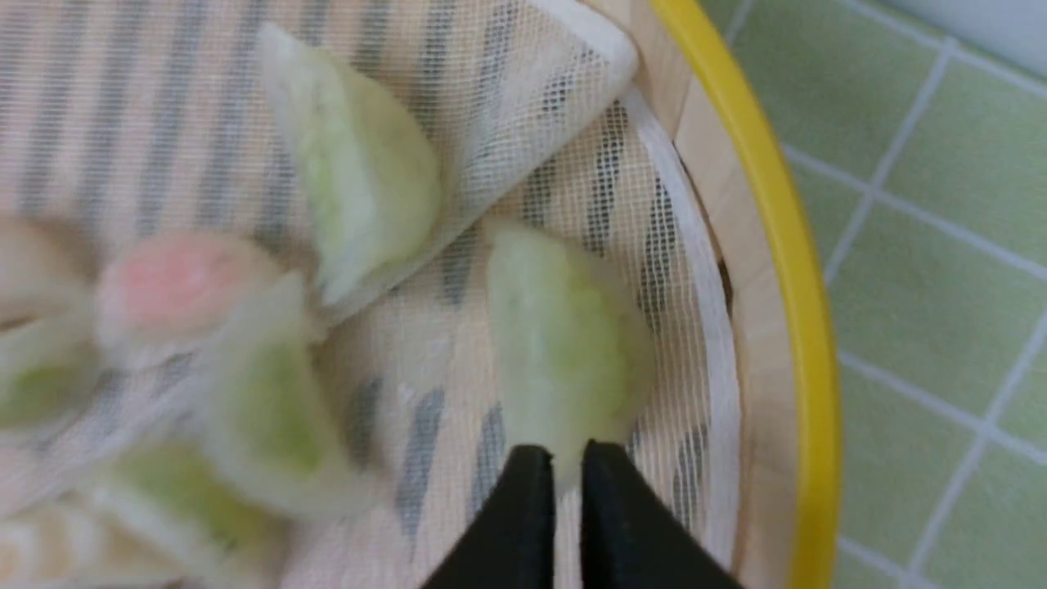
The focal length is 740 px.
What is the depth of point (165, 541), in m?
0.135
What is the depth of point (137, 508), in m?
0.135
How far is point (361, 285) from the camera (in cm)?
13.6
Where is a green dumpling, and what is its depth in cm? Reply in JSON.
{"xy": [565, 351], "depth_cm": 13.1}
